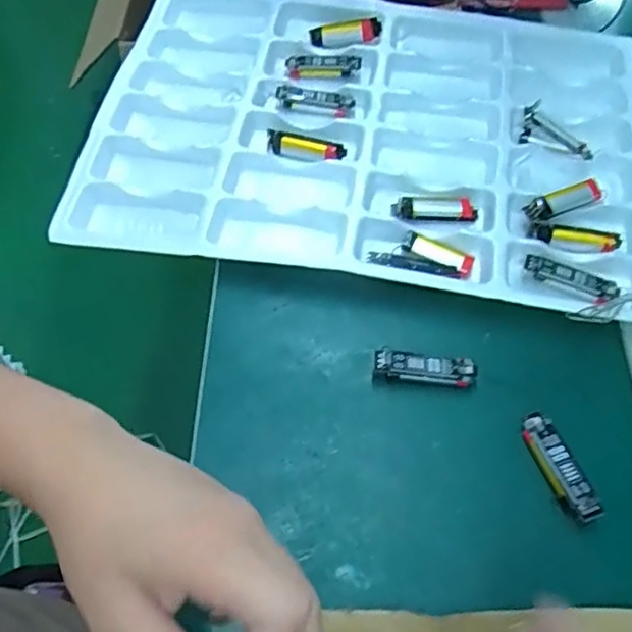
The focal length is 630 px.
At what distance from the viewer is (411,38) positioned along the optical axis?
1.993 feet

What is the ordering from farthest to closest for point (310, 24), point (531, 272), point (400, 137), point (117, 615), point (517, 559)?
point (310, 24) → point (400, 137) → point (531, 272) → point (517, 559) → point (117, 615)

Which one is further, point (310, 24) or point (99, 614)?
point (310, 24)

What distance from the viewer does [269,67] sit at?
592 mm

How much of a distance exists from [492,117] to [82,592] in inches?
19.17

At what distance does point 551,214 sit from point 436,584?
0.939 ft

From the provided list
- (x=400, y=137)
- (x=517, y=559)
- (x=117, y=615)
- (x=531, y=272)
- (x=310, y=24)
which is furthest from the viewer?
(x=310, y=24)

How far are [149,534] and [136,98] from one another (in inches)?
16.60

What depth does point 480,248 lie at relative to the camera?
479 mm

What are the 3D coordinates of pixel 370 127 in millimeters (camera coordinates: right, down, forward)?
(46, -160, 533)

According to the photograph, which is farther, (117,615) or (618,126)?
(618,126)

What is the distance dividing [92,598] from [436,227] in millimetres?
352

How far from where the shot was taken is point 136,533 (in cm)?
25.8

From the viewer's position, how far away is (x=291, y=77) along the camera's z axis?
58.5 cm

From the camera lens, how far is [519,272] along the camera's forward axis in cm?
48.1

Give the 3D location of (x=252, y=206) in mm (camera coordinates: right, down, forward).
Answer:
(-51, -87, 498)

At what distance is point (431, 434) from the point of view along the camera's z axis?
42.1 centimetres

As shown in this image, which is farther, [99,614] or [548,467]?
[548,467]

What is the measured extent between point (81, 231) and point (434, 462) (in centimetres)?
31.3

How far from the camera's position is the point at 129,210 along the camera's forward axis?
513 millimetres

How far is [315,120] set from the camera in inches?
21.87

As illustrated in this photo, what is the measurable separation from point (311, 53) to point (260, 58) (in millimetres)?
50

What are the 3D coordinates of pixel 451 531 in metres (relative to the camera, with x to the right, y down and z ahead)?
(0.082, 0.131, 0.390)
